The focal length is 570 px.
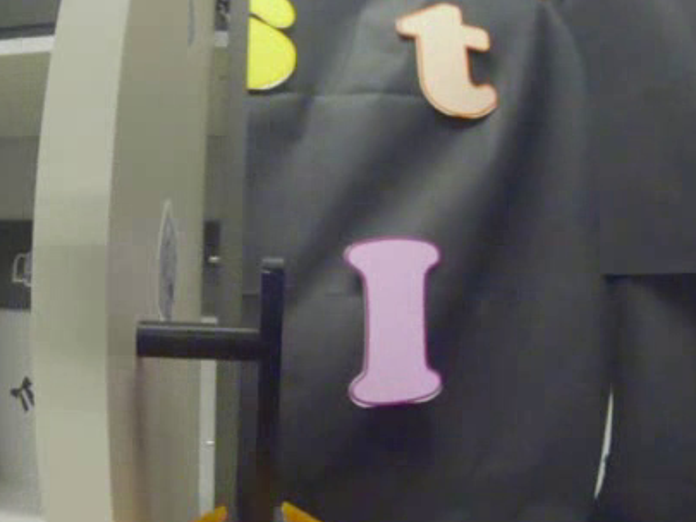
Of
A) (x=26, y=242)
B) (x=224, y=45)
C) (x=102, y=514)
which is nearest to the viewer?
(x=102, y=514)

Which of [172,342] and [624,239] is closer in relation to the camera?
[172,342]

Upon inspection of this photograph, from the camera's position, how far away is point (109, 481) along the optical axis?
0.085 m

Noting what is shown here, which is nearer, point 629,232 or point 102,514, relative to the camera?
point 102,514

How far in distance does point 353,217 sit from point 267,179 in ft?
0.529

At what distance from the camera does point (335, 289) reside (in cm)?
91.6

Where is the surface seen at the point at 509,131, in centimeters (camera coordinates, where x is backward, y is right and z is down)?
(-98.3, 31.0, -27.6)

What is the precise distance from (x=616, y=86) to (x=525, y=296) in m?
0.495

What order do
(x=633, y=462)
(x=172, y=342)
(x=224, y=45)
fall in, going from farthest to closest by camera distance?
1. (x=633, y=462)
2. (x=224, y=45)
3. (x=172, y=342)

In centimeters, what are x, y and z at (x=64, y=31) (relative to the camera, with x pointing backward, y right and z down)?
(-8.6, -5.1, -5.1)

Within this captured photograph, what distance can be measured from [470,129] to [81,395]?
982mm

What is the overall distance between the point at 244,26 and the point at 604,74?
88.7 cm

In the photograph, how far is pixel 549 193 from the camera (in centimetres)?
99.4

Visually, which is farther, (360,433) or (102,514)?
(360,433)

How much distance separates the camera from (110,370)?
0.090 metres

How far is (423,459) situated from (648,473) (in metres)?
0.434

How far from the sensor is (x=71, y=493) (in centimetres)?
8.3

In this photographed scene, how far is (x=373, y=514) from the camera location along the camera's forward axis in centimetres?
91.7

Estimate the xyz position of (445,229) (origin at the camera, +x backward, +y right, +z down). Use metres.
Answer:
(-0.947, 0.172, -0.063)

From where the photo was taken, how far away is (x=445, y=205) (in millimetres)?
951

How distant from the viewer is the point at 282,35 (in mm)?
916

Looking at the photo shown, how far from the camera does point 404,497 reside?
0.927m

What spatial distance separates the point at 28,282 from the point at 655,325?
0.978 metres
